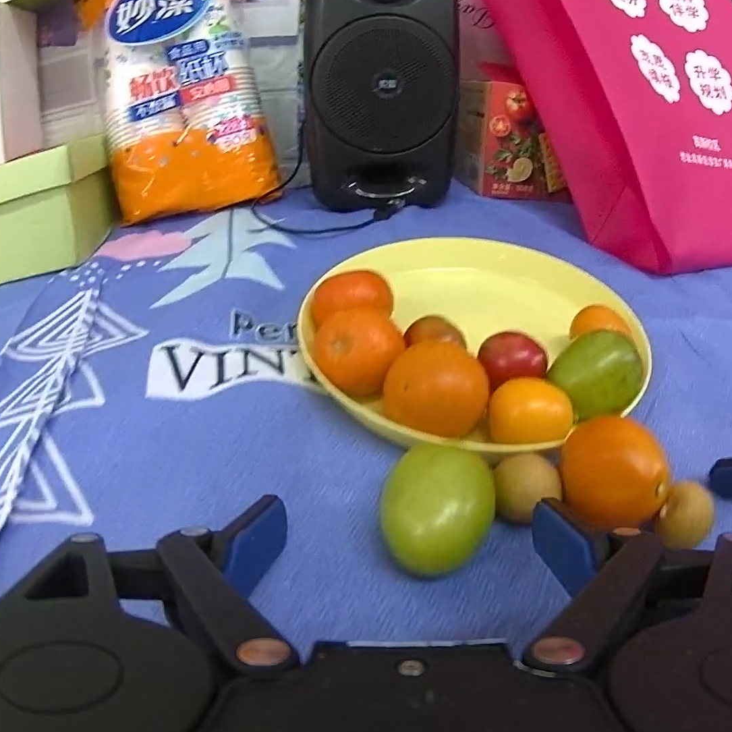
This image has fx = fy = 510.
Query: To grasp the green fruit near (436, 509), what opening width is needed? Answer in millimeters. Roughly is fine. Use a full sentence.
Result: To grasp the green fruit near (436, 509), the gripper must open about 36mm.
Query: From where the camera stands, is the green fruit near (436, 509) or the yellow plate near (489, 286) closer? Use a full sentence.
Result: Looking at the green fruit near (436, 509) and the yellow plate near (489, 286), the camera sits closer to the green fruit.
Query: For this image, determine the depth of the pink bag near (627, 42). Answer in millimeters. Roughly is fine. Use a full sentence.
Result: The pink bag near (627, 42) has a depth from the camera of 332mm.
